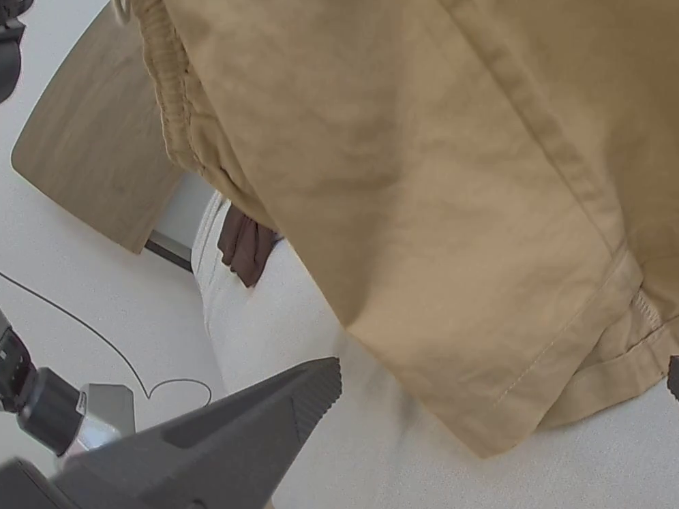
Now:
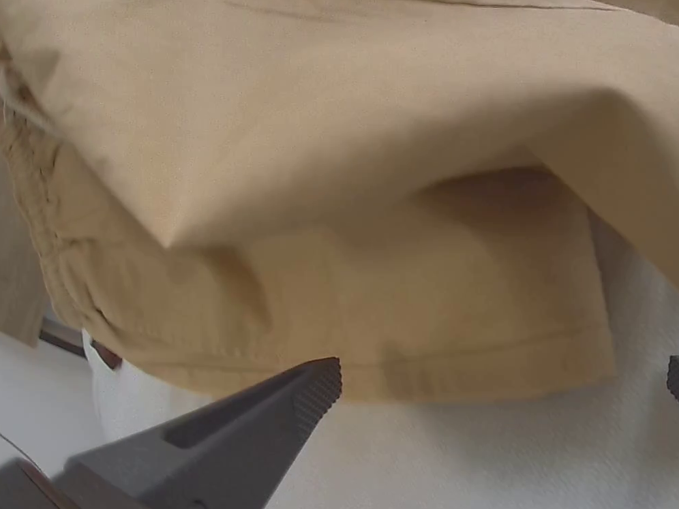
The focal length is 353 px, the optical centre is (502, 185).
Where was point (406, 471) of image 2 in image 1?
[662, 391]
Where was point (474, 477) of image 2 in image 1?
out of view
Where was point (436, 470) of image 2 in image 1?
out of view
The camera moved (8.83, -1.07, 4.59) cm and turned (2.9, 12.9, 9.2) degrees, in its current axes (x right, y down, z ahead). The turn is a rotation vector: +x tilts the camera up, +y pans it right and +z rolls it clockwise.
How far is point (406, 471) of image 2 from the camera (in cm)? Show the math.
Match in image 1: (662, 391)
Lens distortion: too large to triangulate
Estimated depth ≈ 10.1 cm
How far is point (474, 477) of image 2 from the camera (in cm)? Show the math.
Match in image 1: out of view, so can't triangulate
Estimated depth ≈ 9.2 cm
